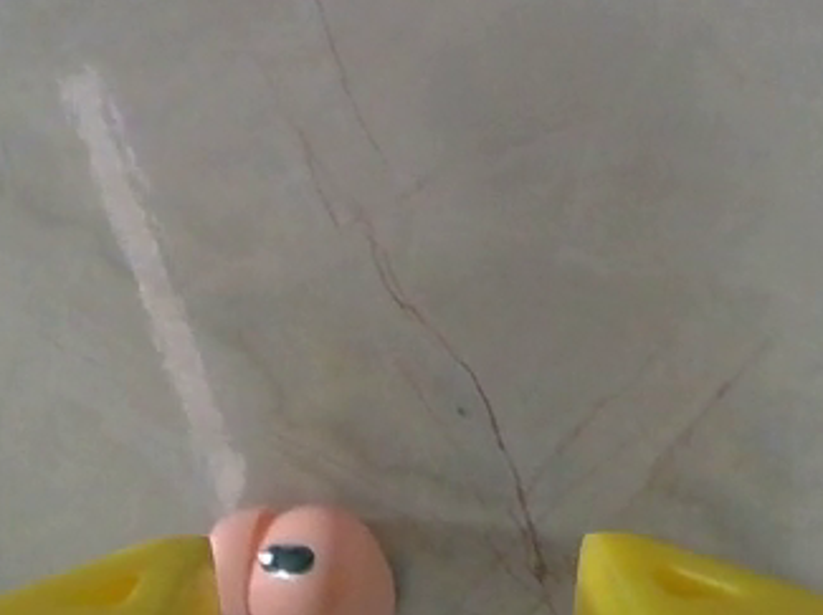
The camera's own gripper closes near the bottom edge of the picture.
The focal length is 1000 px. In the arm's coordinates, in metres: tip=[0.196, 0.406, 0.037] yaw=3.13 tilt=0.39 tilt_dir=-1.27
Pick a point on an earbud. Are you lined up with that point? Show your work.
Earbud: at (302, 570)
Going straight down, the gripper lands at: (419, 492)
Error right in the image ≈ -0.012 m
Error up in the image ≈ -0.005 m
Image right, in the arm's axes = (cos(yaw), sin(yaw)) = (cos(3.13), sin(3.13)) = (-1.000, 0.012)
Image up, in the arm's axes = (-sin(yaw), cos(yaw)) = (-0.012, -1.000)
Move = error right × image right + error up × image up = -0.012 × (-1.000, 0.012) + (-0.005) × (-0.012, -1.000) = (0.012, 0.005) m
New position = tip + move = (0.196, 0.406) + (0.012, 0.005) = (0.208, 0.411) m
Distance to move = √(0.012² + 0.005²) = 0.013 m
Lined up (within 0.02 m)? 0.013 < 0.02, so yes
